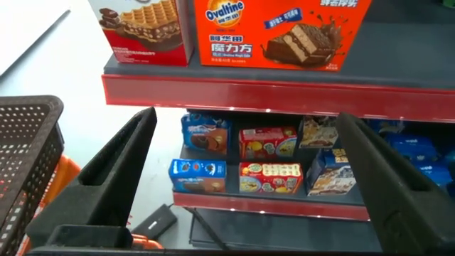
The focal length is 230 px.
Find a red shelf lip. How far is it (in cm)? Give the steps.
Location: (323, 99)
Edge pixels: (277, 111), (279, 81)
Size in pixels = sqrt((279 - 277)^2 + (111 - 81)^2) = 30 px
Actual size: about 3.7 cm
Depth = focal length * actual size / size in pixels = 230 * 3.7 / 30 = 28.4 cm
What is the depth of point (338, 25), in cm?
23.7
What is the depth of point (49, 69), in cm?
161.1
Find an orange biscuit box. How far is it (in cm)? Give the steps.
Location: (272, 34)
Edge pixels: (197, 35), (355, 35)
Size in pixels = 355 - 197 = 158 px
Actual size: about 16.6 cm
Depth = focal length * actual size / size in pixels = 230 * 16.6 / 158 = 24.2 cm
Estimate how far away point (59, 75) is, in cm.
157.7
